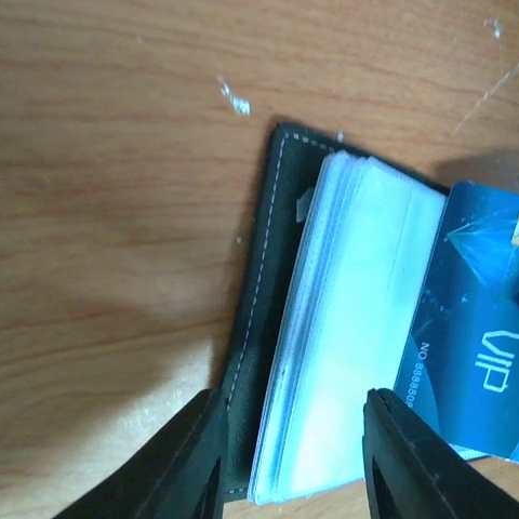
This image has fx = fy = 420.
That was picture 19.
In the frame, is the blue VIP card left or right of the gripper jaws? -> right
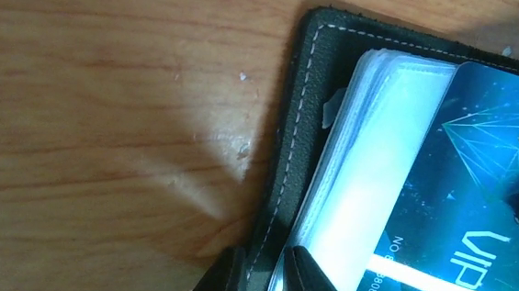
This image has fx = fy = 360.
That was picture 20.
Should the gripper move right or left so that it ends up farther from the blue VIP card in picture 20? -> left
